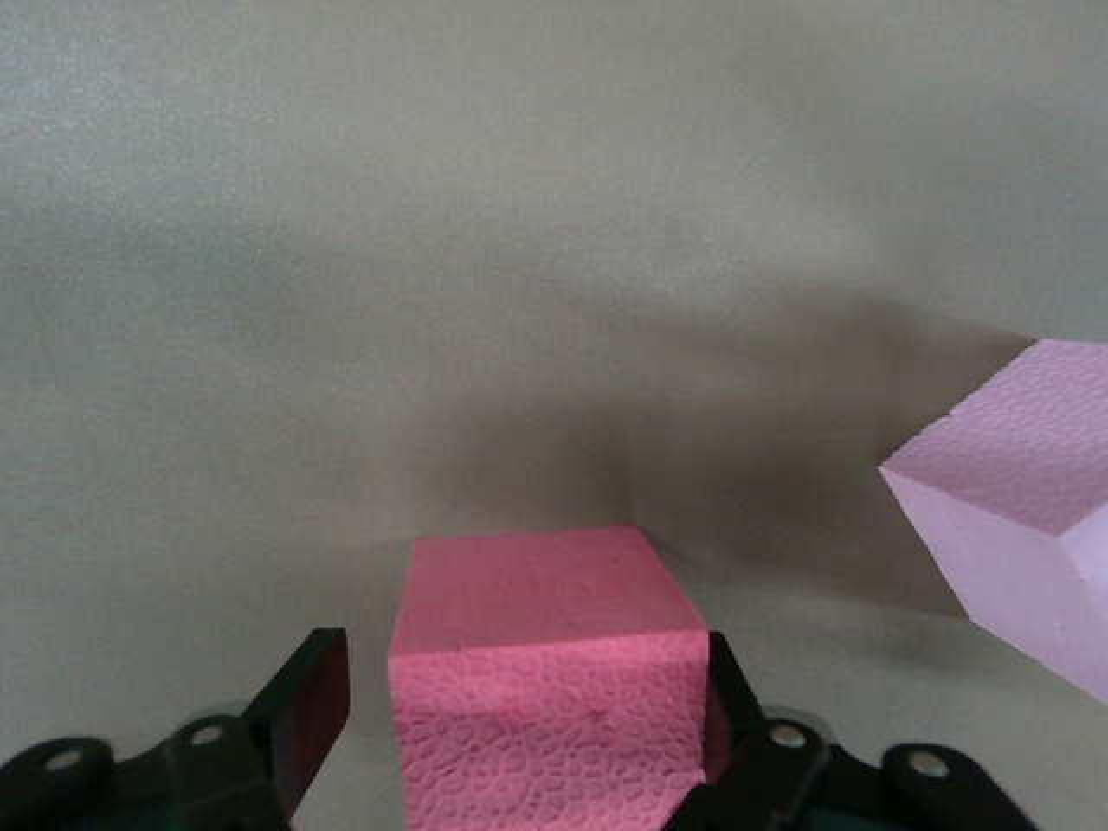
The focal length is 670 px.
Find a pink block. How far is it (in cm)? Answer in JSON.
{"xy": [547, 653], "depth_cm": 12.1}
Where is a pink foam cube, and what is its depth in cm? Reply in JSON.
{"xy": [1001, 483], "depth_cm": 15.6}
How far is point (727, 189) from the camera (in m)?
0.168
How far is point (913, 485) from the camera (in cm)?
17.7
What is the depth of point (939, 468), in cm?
17.3
